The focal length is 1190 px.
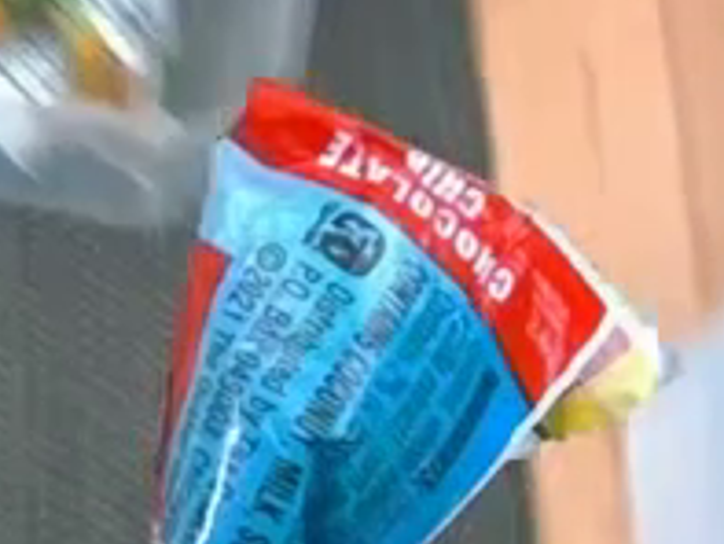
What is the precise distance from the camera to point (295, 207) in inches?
3.61

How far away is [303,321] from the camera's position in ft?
0.295

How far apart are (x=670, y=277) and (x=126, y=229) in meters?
0.167

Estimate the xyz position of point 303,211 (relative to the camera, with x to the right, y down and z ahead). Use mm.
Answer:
(-5, -4, 92)

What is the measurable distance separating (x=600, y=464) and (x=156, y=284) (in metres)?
0.140

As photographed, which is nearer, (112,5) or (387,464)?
(387,464)

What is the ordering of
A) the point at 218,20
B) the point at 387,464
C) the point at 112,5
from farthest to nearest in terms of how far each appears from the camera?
1. the point at 218,20
2. the point at 112,5
3. the point at 387,464

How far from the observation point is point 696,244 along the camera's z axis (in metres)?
0.402

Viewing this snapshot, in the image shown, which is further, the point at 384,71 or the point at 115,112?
the point at 384,71

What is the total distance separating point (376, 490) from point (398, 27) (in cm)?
32.8

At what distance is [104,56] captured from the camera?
0.329 m

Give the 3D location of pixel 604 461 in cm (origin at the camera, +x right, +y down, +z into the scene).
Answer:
(6.9, 5.6, 37.0)

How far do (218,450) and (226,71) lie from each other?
0.994 feet

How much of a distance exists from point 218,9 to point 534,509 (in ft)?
0.596

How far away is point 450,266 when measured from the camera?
9.3cm

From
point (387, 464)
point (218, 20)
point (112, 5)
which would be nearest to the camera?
point (387, 464)

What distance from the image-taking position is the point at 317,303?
90 mm

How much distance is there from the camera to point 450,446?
0.090m

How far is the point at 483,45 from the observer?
1.338 feet

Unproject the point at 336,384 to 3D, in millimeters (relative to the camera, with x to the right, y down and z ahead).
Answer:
(-2, 8, 89)

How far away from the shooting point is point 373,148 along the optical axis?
3.75 inches
